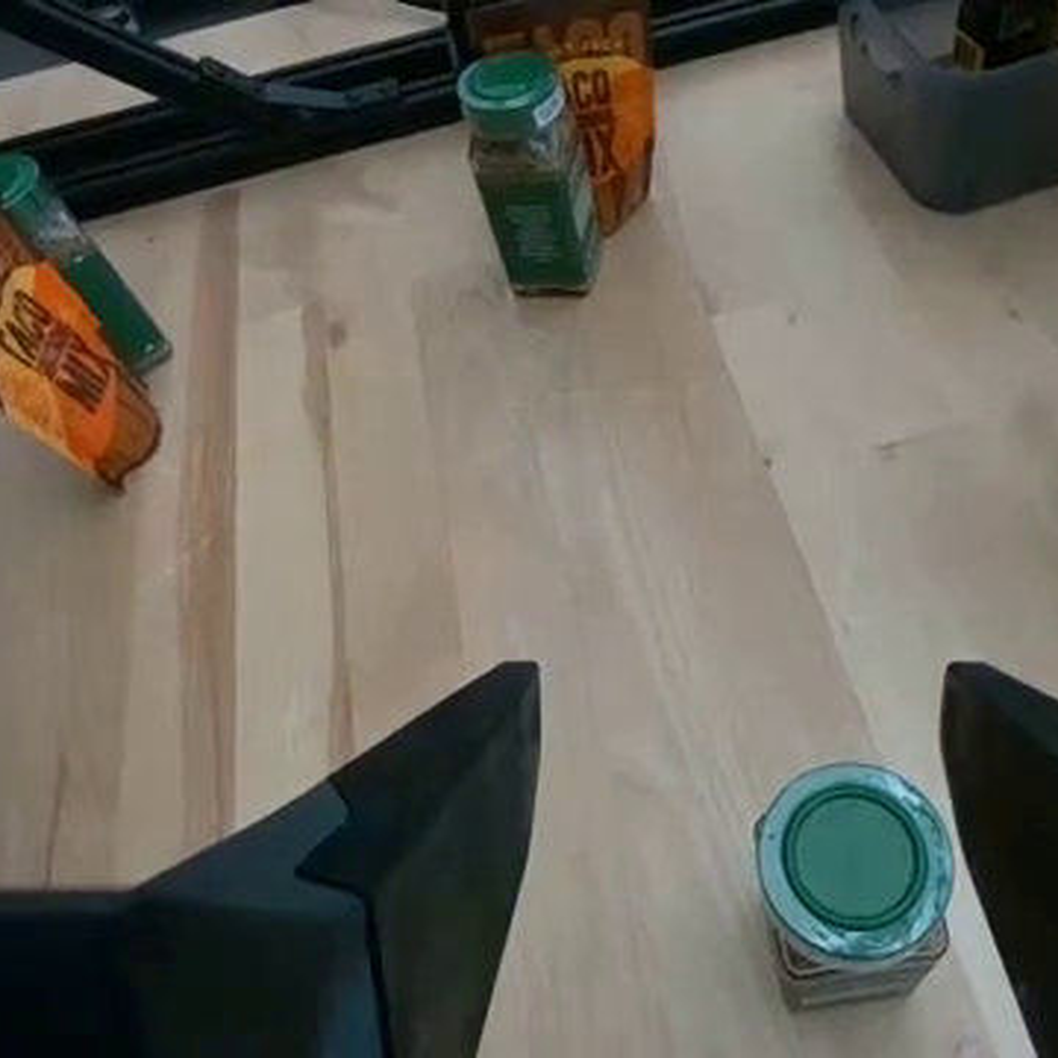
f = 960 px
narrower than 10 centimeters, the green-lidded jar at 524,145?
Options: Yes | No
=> Yes
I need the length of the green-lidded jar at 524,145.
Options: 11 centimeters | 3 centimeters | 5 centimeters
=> 11 centimeters
